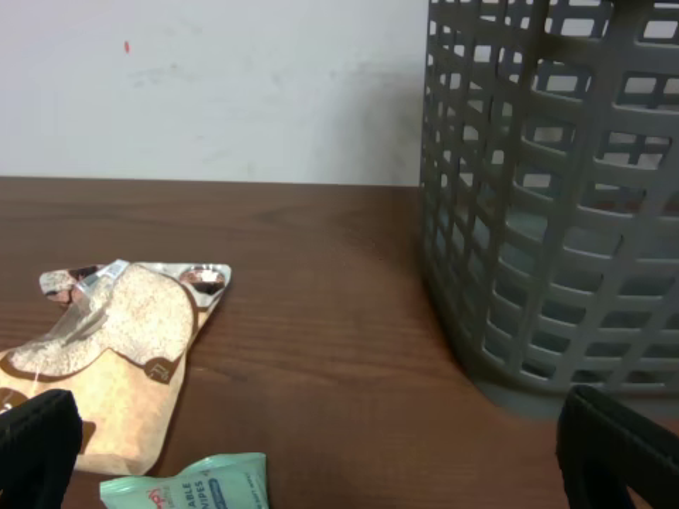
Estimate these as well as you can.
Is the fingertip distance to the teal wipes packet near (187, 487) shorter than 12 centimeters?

no

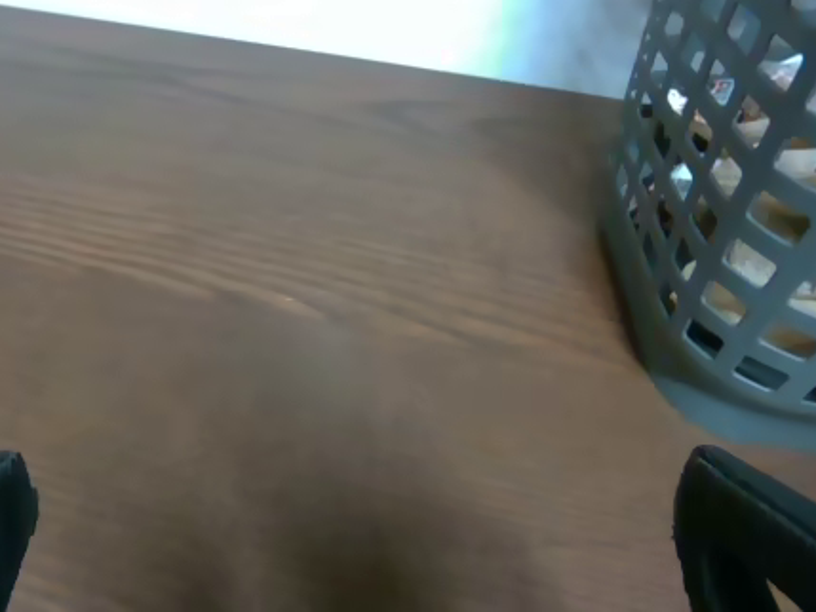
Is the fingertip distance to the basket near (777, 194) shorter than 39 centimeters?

yes

